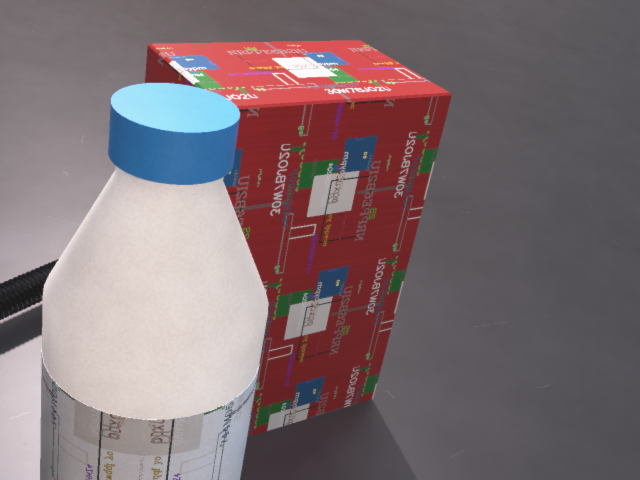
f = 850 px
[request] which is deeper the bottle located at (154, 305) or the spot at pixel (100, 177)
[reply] The spot at pixel (100, 177)
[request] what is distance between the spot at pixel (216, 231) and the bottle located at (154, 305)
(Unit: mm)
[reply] 23 mm
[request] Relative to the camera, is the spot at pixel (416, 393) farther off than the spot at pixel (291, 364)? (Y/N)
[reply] Y
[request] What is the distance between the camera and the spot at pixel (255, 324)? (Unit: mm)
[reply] 216 mm
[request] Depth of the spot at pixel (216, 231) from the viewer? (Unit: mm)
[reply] 203 mm
